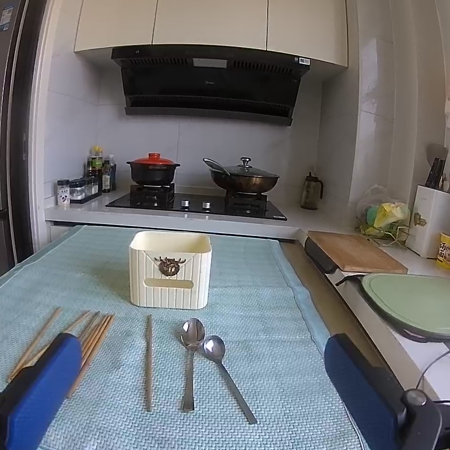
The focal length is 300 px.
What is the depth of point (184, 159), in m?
1.58
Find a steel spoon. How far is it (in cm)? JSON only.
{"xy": [212, 347], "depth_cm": 46.1}
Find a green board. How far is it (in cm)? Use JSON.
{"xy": [418, 303], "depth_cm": 48.5}
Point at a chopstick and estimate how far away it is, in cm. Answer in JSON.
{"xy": [58, 310], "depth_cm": 54.2}
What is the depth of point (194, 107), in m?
1.40
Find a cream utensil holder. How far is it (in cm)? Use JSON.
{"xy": [170, 264], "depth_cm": 56.0}
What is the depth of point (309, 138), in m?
1.50
